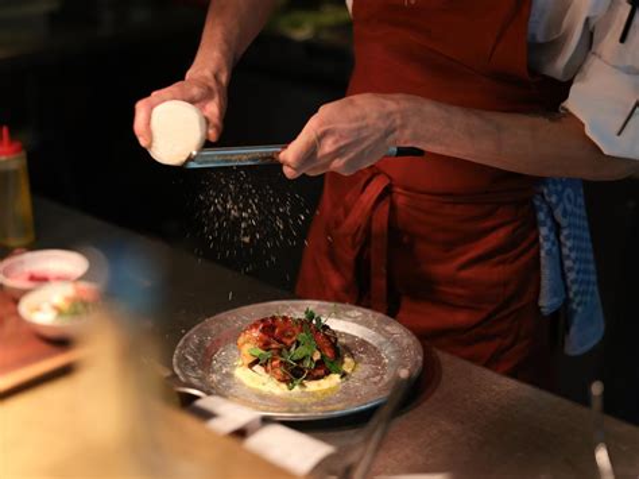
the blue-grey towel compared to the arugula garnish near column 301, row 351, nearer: the arugula garnish
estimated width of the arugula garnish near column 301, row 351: 0.08 meters
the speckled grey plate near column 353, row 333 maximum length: 0.31 meters
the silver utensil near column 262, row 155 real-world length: 0.27 meters
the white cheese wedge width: 0.07 meters
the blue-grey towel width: 0.08 meters
